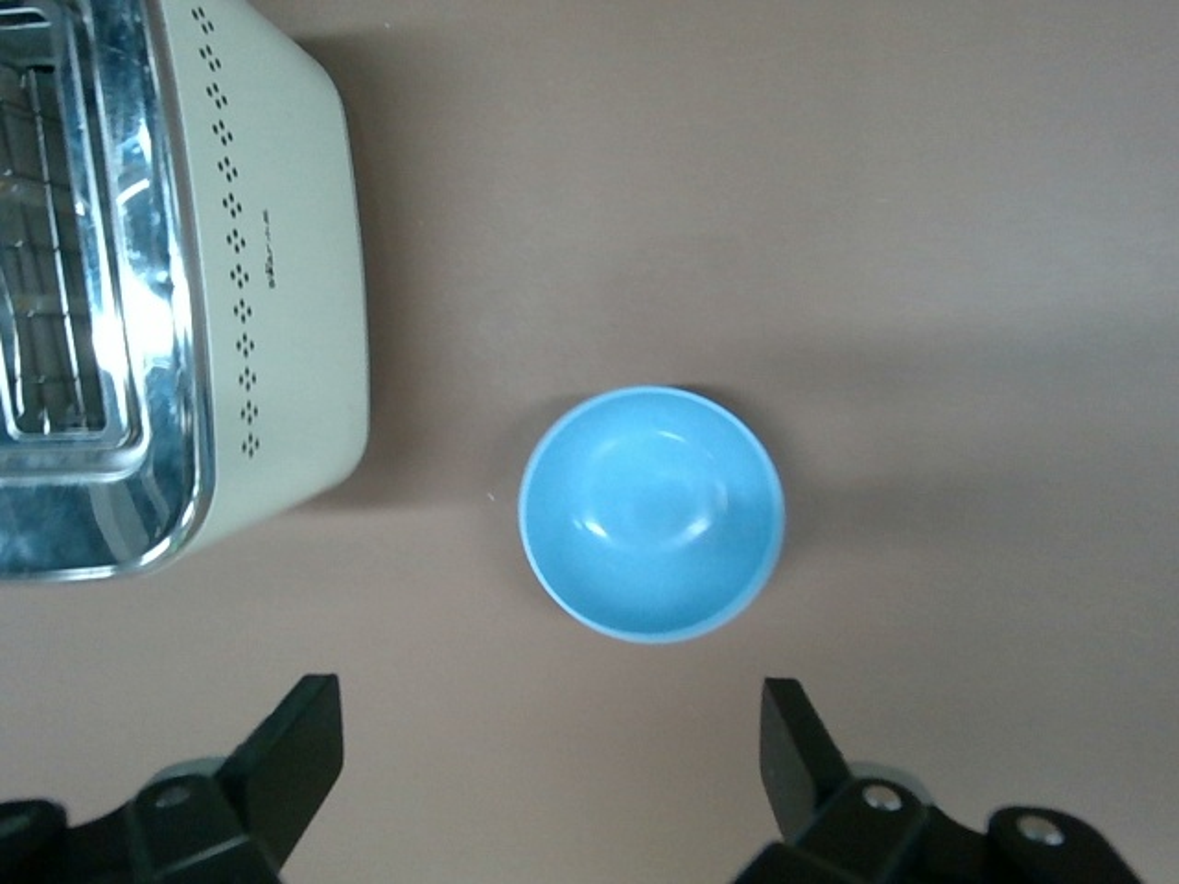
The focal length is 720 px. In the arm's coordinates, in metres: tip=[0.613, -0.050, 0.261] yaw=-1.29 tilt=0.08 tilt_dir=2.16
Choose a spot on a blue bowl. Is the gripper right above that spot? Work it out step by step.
Blue bowl: pixel (653, 505)
Going straight down, the gripper lands at: (609, 512)
Error right in the picture ≈ 0.024 m
Error up in the picture ≈ 0.004 m
Picture right, in the arm's axes = (cos(yaw), sin(yaw)) = (cos(-1.29), sin(-1.29)) = (0.277, -0.961)
Picture up, in the arm's axes = (-sin(yaw), cos(yaw)) = (0.961, 0.277)
Move = error right × picture right + error up × picture up = 0.024 × (0.277, -0.961) + 0.004 × (0.961, 0.277) = (0.010, -0.022) m
Goal = tip + move = (0.613, -0.050) + (0.010, -0.022) = (0.623, -0.072) m
Distance to move = √(0.010² + (-0.022)²) = 0.024 m
Lined up (within 0.02 m)? 0.024 ≥ 0.02, so no
